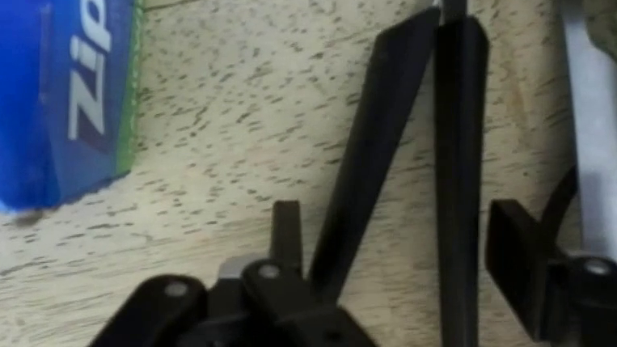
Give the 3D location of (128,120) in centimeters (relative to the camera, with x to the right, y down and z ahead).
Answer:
(-4.7, -1.4, 15.3)

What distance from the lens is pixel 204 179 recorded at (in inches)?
6.71

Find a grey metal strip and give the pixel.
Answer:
(611, 152)

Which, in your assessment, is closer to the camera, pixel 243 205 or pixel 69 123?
pixel 69 123

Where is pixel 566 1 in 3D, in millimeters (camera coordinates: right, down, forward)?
(75, -50, 174)

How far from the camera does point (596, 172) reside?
0.17 meters

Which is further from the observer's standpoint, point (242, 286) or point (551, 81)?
point (551, 81)

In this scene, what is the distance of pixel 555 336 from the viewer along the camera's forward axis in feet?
0.45

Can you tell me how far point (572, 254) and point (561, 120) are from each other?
0.201 feet

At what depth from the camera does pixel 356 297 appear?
0.586ft

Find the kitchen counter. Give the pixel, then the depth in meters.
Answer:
[219, 110], 0.169 meters

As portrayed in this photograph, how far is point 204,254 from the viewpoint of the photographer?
0.17 m

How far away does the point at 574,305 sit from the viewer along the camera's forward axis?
107 mm

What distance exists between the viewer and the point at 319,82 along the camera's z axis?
0.560 ft

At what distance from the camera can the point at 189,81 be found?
0.17m

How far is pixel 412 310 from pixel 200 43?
0.10 metres

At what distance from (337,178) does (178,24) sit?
6.2cm

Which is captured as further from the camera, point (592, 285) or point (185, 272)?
point (185, 272)

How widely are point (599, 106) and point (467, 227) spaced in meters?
0.05
